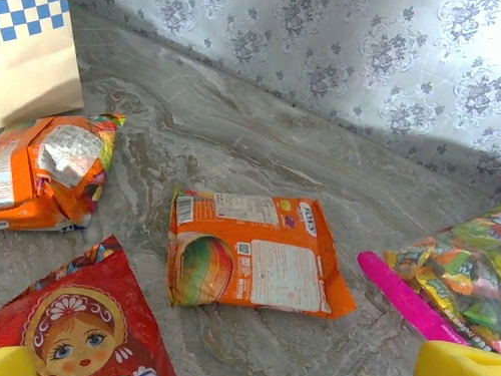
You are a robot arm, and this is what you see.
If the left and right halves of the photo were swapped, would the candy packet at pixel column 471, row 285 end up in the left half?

yes

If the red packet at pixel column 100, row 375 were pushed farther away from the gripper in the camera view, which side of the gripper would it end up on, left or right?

left

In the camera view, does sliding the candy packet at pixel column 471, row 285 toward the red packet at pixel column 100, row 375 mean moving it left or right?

left

